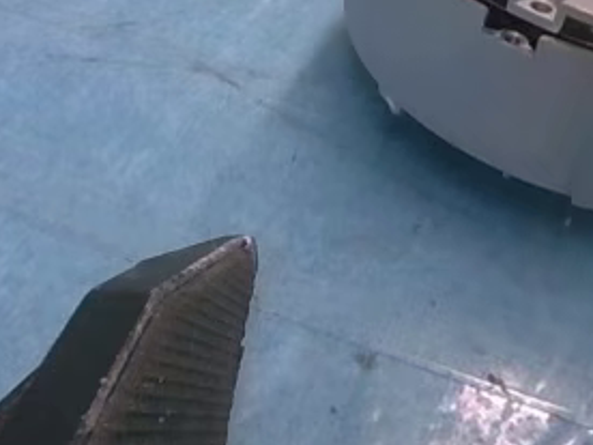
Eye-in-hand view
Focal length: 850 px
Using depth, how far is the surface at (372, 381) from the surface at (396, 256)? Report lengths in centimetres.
2.1 centimetres
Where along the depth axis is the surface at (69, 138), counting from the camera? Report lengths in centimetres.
13.9 centimetres
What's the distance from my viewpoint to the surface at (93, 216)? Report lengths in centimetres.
12.9 centimetres
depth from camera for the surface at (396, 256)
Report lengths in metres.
0.124 metres
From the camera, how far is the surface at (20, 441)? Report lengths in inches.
2.6 inches
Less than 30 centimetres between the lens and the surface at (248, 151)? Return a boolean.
true
